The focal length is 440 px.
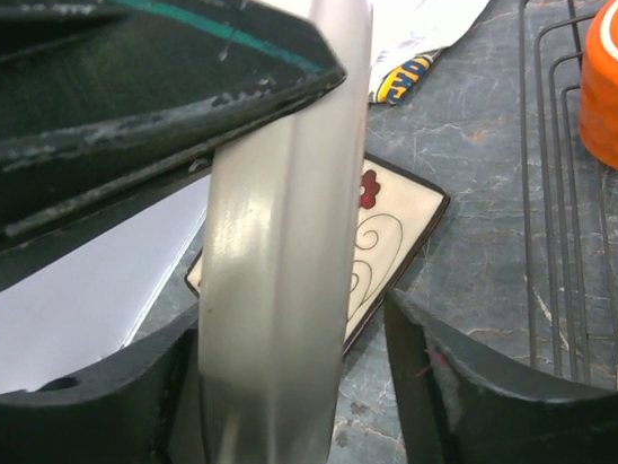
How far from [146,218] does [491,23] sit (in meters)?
0.438

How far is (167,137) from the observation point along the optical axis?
0.067m

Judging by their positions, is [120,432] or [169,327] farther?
[169,327]

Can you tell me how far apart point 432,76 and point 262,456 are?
42.9 centimetres

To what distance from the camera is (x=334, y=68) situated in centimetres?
8.1

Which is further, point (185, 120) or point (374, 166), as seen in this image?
point (374, 166)

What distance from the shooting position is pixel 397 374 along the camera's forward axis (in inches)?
5.04

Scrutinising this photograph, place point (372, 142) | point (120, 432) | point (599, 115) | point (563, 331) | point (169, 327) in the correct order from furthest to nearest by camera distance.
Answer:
1. point (372, 142)
2. point (563, 331)
3. point (599, 115)
4. point (169, 327)
5. point (120, 432)

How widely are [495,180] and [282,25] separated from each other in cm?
32.2

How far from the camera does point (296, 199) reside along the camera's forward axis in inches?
3.16

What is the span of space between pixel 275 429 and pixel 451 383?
34 mm

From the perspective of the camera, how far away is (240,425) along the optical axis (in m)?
0.084

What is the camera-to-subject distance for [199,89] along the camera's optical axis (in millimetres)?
71

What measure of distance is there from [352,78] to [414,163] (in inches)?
13.14

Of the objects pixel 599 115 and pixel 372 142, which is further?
pixel 372 142

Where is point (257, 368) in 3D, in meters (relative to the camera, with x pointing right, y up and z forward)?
(-0.009, -0.025, 0.081)

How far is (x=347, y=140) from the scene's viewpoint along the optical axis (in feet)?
0.285

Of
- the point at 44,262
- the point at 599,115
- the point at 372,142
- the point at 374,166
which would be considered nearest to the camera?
the point at 44,262

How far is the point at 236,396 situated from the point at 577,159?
344mm

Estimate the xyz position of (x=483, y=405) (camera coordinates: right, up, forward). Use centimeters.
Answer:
(2.6, -2.6, 6.4)

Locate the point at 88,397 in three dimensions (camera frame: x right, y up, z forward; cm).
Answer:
(-3.2, -2.4, 6.4)

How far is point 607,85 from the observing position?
24.4 cm

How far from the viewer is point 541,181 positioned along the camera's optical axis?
1.117ft
